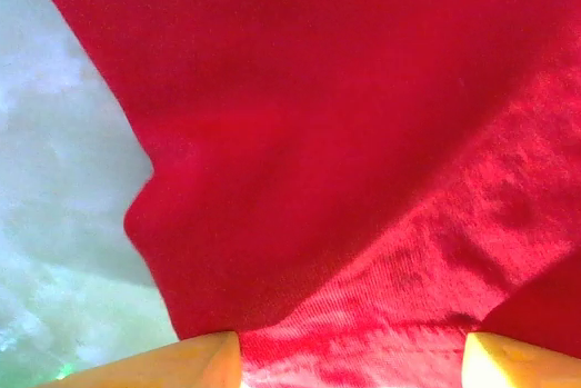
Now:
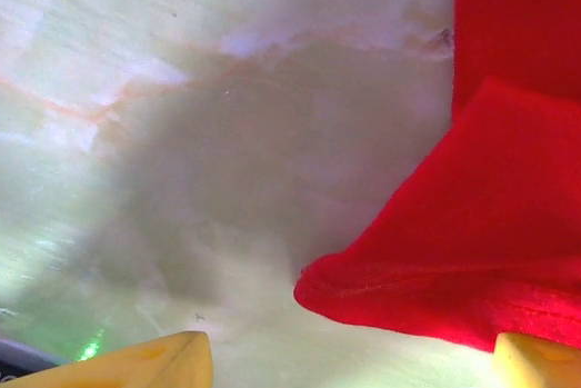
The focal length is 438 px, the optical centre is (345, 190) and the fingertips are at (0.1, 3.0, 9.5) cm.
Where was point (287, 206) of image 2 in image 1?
[81, 239]
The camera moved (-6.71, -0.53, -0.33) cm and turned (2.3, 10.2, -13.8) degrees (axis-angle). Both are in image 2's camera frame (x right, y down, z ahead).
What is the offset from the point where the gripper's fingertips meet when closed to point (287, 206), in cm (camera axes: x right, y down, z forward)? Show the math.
Match in image 1: (81, 239)
Lens distortion: small
Without the rotation = (81, 239) rotated by (-2.3, -10.2, 13.8) degrees = (-47, 181)
Shift in x = -47 − 287 = -334 px
Pixels from centre = -47 − 345 = -392 px
Depth = (focal length × move right − pixels from centre × move ahead) / shift = (438 × (-6.71) − (-392) × (-0.33)) / (-334) = (-2938.98 − 129.36) / (-334) = -3068.34 / (-334) = 9.2 cm
Right of the camera = (x − centre x) × depth / focal length = (287 − 345) × 9.2 / 438 = -1.2 cm
Down from the camera = (y − centre y) × depth / focal length = (206 − 190) × 9.2 / 438 = 0.3 cm
From the fingertips = (right, down, depth) − fingertips = (-1.2, 0.3, 9.2) − (0.1, 3.0, 9.5) = (-1.3, -2.7, -0.3) cm
Between the fingers? no
